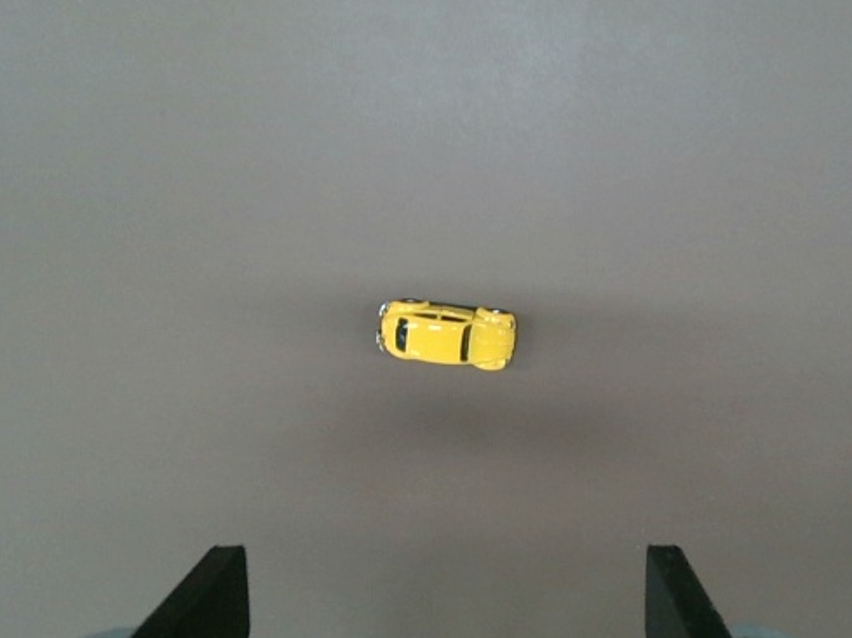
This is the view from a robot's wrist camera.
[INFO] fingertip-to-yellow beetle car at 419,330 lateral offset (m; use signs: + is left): 0.05
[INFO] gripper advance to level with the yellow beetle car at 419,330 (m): 0.35
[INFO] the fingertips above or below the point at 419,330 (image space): below
